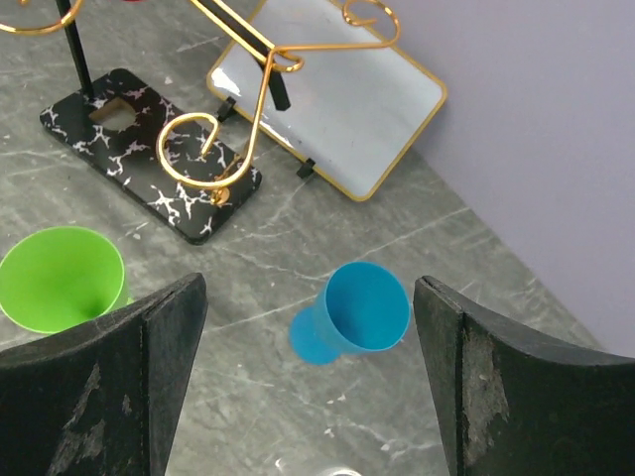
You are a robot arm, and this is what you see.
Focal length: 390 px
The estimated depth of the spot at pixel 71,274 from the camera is 34.2cm.
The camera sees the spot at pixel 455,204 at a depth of 66.2cm.
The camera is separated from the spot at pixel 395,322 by 37.5cm.
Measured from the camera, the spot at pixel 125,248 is 46.8cm away.
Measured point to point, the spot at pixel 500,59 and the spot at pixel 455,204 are 23.9cm apart.
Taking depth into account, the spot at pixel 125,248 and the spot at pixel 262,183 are 19.9cm apart.
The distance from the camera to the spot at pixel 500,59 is 50.2cm.
